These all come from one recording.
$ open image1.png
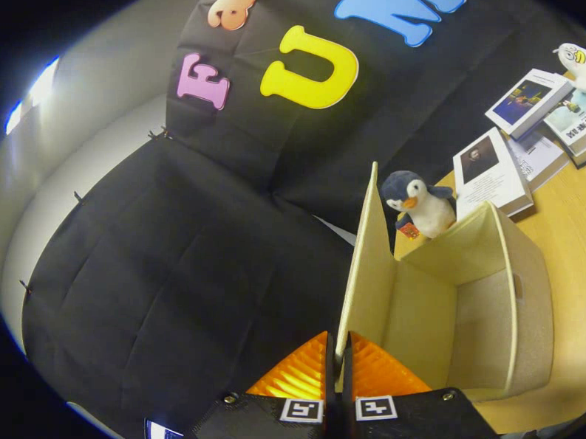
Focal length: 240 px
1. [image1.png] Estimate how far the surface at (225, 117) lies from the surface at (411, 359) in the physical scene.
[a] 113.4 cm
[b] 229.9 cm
[a]
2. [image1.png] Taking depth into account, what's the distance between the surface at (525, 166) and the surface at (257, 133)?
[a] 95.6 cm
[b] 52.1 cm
[a]
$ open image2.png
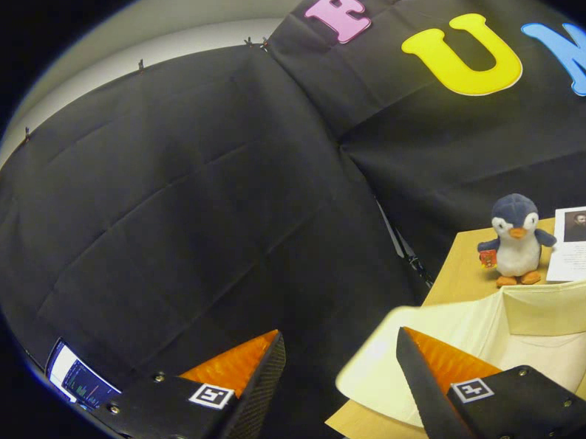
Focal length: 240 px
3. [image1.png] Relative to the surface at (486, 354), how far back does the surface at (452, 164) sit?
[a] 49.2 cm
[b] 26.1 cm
[a]
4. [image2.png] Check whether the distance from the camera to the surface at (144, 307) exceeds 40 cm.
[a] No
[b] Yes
[b]
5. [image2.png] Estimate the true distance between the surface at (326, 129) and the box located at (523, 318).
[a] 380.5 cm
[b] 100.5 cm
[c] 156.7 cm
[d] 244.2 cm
[b]
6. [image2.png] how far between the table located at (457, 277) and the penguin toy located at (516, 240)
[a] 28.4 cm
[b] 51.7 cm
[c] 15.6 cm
[a]
